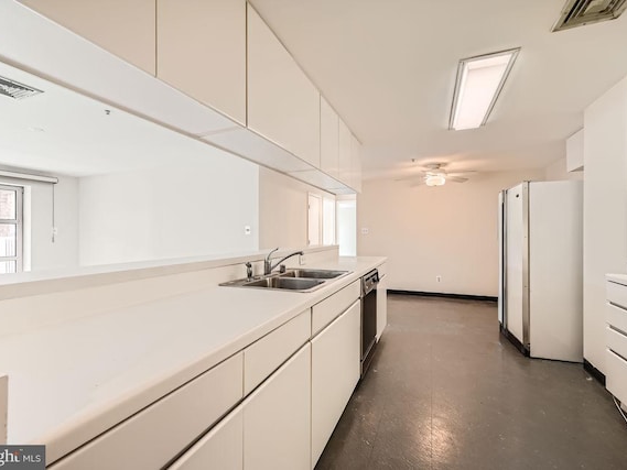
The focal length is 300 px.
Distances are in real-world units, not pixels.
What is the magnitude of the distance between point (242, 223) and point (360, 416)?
102 inches

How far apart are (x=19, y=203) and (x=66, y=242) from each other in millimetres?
936

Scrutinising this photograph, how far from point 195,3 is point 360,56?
112 centimetres

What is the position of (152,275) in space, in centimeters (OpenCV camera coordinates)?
(-72, 18, 135)

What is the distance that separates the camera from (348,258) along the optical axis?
369 cm

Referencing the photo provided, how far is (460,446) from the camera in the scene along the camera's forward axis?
1.70 metres

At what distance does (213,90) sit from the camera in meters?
1.33

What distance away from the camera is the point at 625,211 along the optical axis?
2139 mm

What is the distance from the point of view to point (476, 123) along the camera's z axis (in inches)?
119

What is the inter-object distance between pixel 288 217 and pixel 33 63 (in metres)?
3.09

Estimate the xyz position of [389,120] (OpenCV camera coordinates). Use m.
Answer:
(0.79, -1.19, 3.05)

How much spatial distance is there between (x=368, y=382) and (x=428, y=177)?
136 inches

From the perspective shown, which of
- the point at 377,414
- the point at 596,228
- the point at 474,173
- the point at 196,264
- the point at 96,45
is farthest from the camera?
the point at 474,173

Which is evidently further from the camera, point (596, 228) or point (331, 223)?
point (331, 223)

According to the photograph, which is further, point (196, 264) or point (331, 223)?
point (331, 223)

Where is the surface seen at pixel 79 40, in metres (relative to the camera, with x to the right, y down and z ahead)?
(-0.70, -0.58, 0.91)

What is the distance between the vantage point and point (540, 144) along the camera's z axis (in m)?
3.75

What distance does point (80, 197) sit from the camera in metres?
5.80

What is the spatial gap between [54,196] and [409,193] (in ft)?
21.9

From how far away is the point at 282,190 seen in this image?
400 centimetres

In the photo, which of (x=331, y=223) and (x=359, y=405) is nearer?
(x=359, y=405)

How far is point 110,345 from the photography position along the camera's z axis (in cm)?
83

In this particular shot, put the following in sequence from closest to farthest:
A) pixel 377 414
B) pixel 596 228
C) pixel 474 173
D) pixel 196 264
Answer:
pixel 196 264
pixel 377 414
pixel 596 228
pixel 474 173
